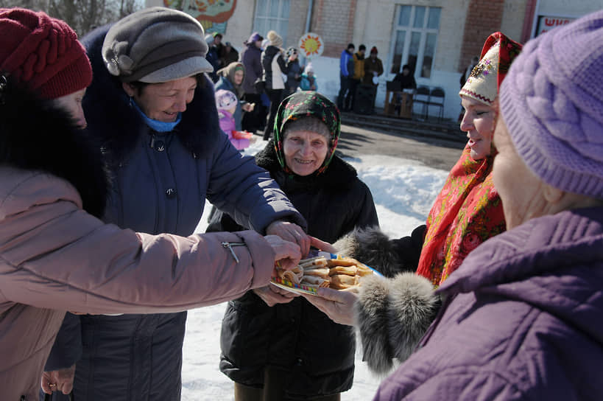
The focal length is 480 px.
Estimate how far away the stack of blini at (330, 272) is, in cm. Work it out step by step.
Edges: (273, 280), (376, 273)
Physical span ≈ 41.4 cm
Span in pixels = sqrt((376 - 273)^2 + (280 - 273)^2) = 103 px
Distance = focal length * physical span / span in pixels = 480 * 41.4 / 103 = 192.9 cm
